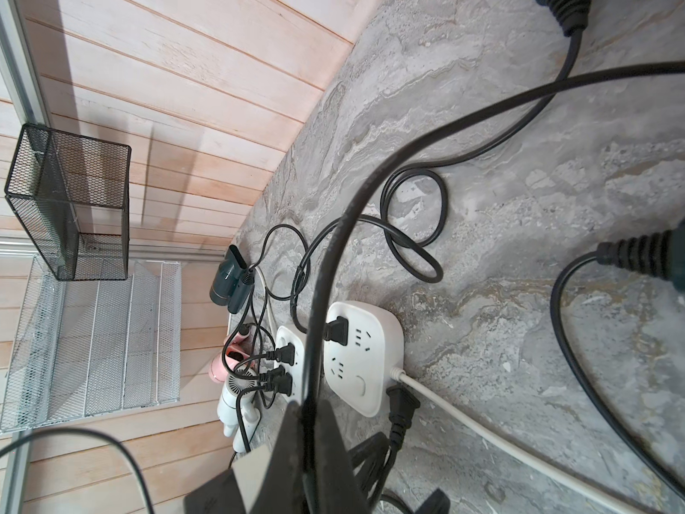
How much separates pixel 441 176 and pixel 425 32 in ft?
0.45

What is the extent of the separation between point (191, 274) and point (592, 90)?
3.051 feet

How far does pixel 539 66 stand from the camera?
210 millimetres

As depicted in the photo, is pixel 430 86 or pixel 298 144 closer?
pixel 430 86

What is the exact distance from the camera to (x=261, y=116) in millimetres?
492

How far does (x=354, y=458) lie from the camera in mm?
222

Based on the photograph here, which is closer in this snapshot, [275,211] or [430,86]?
[430,86]

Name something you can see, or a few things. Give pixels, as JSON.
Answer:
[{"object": "black cord", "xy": [330, 249]}]

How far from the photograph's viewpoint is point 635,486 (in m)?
0.17

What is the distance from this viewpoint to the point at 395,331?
28.1 cm

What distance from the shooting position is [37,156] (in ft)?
1.20

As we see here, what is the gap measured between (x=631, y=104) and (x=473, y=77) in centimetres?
10.6

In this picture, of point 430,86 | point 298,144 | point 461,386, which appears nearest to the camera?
point 461,386

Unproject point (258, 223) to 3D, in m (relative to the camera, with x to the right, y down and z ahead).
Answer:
(-0.195, -0.071, 0.638)

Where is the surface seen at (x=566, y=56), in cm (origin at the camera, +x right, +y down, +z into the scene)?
(14.1, -11.9, 19.9)

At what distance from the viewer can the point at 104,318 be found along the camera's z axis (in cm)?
63.6

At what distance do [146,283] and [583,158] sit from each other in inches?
33.49

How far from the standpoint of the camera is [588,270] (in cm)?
18.8
